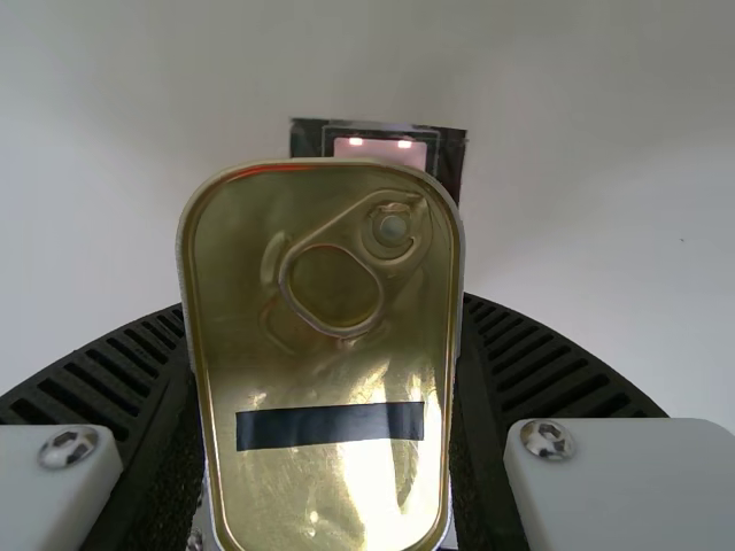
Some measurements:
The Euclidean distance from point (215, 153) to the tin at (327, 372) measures 12.9 cm.
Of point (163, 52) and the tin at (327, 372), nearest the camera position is the tin at (327, 372).
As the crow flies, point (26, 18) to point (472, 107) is 17.4 cm.
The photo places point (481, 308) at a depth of 10.5 cm.
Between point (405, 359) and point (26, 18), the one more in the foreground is point (405, 359).
